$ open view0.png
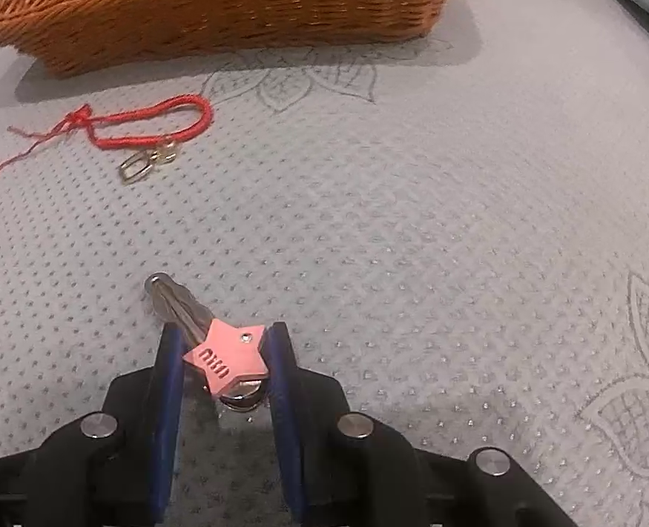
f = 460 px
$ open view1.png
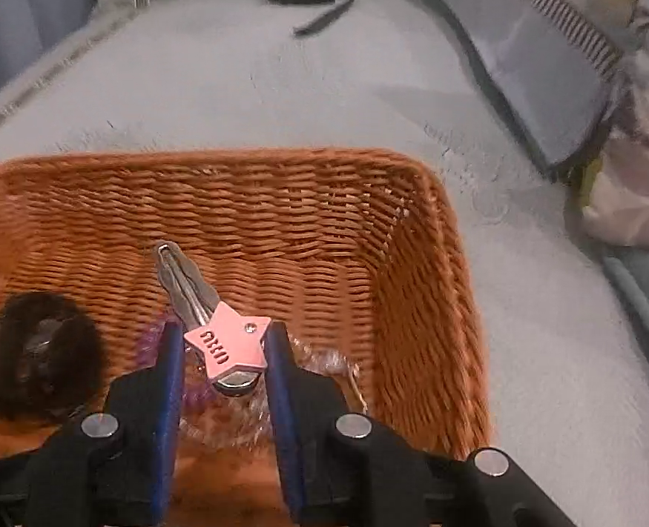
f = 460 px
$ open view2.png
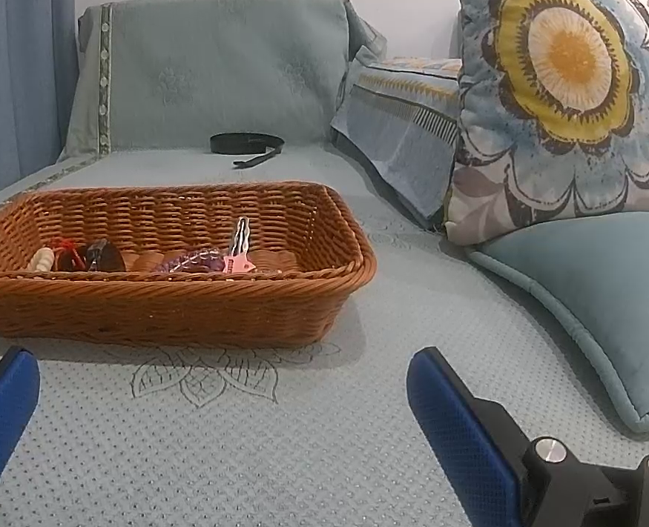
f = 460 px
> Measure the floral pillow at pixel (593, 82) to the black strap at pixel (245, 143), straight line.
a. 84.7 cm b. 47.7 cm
a
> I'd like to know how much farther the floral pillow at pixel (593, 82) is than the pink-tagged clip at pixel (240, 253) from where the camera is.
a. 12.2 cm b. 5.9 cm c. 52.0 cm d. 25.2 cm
b
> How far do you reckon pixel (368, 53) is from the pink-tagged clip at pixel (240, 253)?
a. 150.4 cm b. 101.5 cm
b
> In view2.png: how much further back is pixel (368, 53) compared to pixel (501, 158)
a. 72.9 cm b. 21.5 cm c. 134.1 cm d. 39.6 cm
a
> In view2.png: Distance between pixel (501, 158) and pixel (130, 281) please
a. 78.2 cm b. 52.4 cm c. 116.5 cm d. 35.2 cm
d
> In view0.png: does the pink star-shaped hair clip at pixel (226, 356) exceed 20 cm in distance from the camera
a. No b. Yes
a
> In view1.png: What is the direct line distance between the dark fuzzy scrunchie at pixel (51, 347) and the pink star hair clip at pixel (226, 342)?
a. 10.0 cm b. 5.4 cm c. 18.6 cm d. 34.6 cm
a
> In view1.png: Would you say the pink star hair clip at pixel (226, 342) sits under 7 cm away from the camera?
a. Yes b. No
b
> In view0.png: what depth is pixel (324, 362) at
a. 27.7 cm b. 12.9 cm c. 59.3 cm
b
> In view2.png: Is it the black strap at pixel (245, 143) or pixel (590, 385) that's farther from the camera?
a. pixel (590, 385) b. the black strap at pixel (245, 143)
b
